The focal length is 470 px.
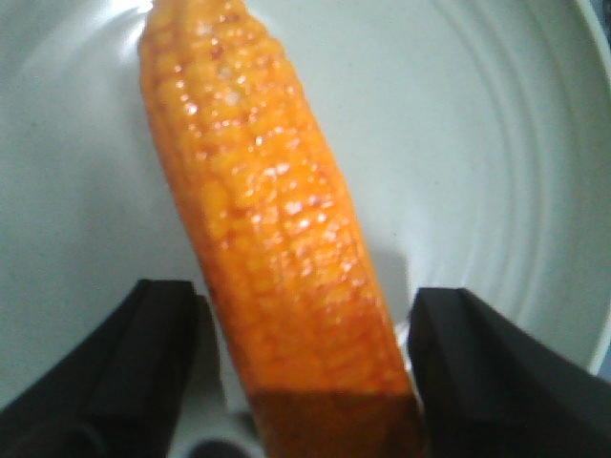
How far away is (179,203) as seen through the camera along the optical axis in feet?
0.331

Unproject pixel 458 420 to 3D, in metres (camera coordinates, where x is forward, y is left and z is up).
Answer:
(0.079, -0.025, -0.035)

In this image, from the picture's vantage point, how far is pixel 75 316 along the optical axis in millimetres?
127

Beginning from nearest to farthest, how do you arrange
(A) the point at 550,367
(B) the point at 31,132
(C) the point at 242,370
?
1. (A) the point at 550,367
2. (C) the point at 242,370
3. (B) the point at 31,132

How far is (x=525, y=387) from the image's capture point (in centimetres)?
7.6

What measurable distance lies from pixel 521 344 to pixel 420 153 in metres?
0.071

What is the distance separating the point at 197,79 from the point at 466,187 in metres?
0.088

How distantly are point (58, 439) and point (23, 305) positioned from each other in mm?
70

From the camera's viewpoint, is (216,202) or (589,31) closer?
(216,202)

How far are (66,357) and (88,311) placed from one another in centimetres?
4.8

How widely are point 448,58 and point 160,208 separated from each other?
3.74 inches

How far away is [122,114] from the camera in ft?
0.420

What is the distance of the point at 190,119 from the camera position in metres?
0.096

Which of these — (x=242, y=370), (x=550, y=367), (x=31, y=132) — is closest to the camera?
(x=550, y=367)

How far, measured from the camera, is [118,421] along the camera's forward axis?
7.2 centimetres

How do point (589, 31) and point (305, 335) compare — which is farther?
point (589, 31)

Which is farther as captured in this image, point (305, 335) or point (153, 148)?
point (153, 148)

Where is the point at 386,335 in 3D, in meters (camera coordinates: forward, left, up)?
(0.099, -0.017, -0.027)

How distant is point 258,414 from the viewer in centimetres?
9.9

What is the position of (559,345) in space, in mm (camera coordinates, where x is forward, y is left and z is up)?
(131, -70, -38)

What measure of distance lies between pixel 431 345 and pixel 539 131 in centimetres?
7.8

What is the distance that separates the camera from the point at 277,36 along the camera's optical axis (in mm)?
135

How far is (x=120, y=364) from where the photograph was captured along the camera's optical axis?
8.2 cm
